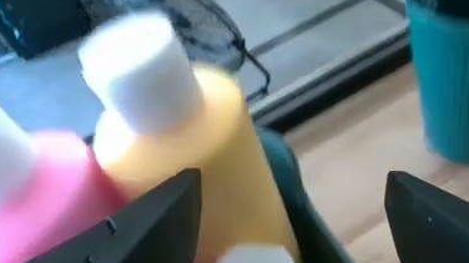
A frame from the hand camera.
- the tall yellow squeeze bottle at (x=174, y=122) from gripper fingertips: 1.5 inches
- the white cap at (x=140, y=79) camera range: 3.9 inches
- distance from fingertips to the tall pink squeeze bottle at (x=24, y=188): 2.9 inches
